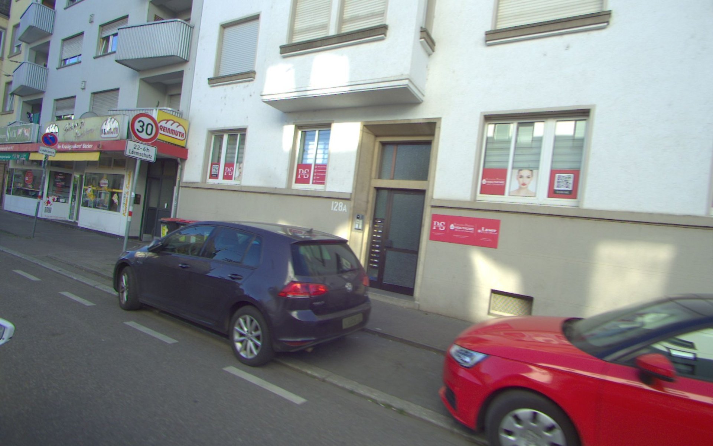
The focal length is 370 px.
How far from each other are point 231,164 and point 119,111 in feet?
15.0

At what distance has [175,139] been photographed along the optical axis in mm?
11305

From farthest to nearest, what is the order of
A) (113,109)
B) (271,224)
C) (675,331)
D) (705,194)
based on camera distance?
1. (113,109)
2. (271,224)
3. (705,194)
4. (675,331)

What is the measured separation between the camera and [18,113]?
63.7 ft

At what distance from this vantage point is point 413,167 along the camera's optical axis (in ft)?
26.8

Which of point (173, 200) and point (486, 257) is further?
point (173, 200)

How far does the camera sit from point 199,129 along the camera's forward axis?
37.4ft

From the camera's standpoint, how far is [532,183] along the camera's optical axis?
6.62m

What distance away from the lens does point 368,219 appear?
27.9 feet

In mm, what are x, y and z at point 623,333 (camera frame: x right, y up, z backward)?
(1964, -718, -2714)

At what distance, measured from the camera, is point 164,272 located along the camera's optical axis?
184 inches

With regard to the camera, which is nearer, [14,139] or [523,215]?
[523,215]

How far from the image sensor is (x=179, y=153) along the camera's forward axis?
1137 cm

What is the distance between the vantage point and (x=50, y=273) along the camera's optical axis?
728 centimetres

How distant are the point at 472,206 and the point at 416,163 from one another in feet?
6.24

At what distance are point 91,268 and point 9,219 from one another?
1403cm

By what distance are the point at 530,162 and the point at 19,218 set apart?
2285cm

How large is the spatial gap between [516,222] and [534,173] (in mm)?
932

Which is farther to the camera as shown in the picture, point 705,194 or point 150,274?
point 705,194

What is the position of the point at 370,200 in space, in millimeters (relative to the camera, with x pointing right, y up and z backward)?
(296, 726, -8507)

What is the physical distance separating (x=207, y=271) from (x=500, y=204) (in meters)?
5.21

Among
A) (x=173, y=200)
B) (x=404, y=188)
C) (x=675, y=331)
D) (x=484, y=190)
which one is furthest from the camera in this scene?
(x=173, y=200)

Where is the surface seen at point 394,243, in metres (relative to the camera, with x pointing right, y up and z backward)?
(0.83, -0.24, -8.26)
